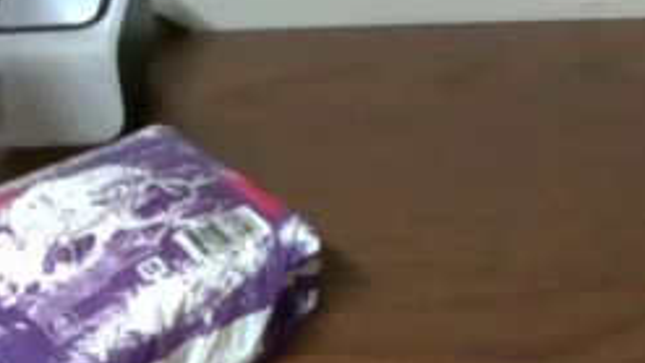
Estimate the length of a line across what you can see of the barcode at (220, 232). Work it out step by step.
True size ≈ 2.8 cm
Edge pixels: (188, 247), (257, 217)
Size in pixels = √((257 - 188)² + (247 - 217)²) = 75 px
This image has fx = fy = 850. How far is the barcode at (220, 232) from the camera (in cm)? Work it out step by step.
Depth = focal length × true size / size in pixels = 850 × 2.8 / 75 = 31.7 cm
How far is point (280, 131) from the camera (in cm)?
48.7
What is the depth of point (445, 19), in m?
0.611
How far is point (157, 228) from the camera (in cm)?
30.2
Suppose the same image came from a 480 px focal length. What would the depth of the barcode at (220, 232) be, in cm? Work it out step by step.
Depth = focal length × true size / size in pixels = 480 × 2.8 / 75 = 17.9 cm
